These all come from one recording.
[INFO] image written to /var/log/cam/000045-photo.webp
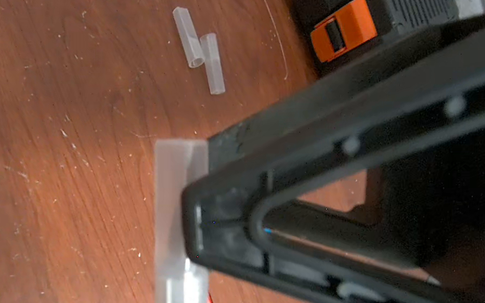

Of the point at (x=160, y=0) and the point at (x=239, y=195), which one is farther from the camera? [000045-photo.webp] point at (x=160, y=0)
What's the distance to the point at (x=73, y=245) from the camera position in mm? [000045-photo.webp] 178
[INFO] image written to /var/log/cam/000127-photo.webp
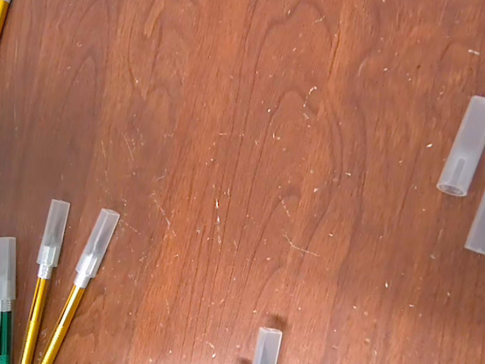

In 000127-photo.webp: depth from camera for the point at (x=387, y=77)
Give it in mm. 215
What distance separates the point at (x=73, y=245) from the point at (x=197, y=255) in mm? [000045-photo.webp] 133
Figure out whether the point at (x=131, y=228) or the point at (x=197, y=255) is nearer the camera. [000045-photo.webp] point at (x=197, y=255)
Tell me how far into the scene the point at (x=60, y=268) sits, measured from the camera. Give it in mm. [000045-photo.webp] 170
